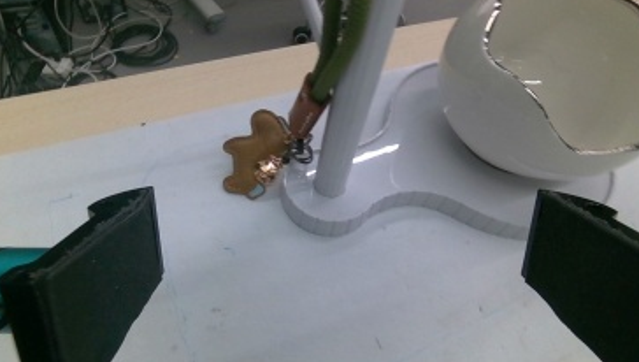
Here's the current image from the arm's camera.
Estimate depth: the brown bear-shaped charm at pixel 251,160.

24.1 cm

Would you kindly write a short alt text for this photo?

A brown bear-shaped charm hangs from a strap beside a white stand on a tabletop.

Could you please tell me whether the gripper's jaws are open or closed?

Open

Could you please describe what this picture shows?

Two dark gripper jaws frame a white tabletop holding a white stand with a wavy-edged base, a glossy pale vessel with a metallic rim, and a brown charm on a green strap, with cables on the floor behind.

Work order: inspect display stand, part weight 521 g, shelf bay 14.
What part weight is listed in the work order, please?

521 g

